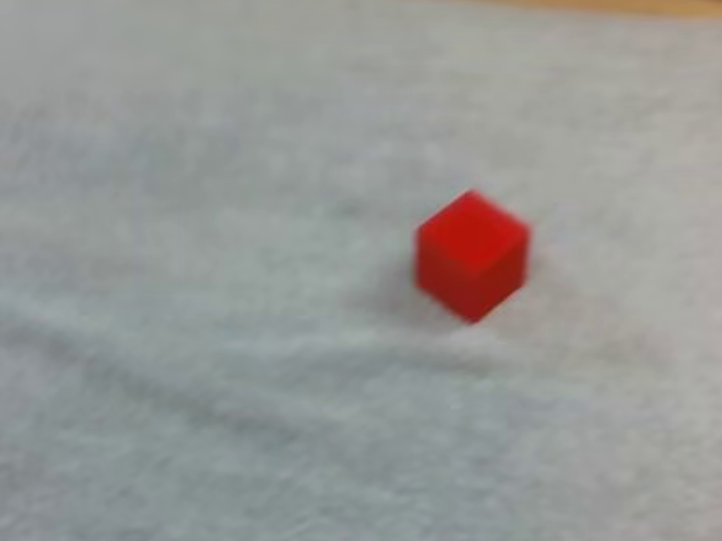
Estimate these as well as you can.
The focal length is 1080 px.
Was the camera aimed too far right to have the red cube at 472,245 centred?
Answer:
no
In a per-half count of items, which half's total, right or left, does the red cube at 472,245 add to?
Answer:
right
